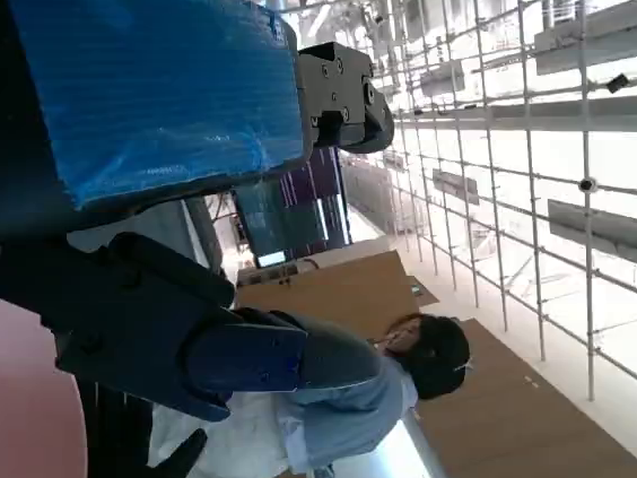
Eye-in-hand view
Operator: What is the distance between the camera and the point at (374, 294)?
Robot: Approx. 391.0 cm
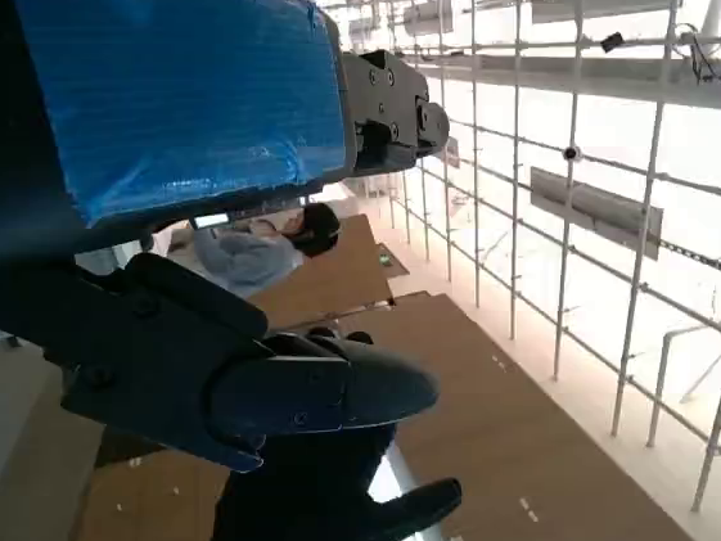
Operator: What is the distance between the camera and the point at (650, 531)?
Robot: Approx. 206.0 cm
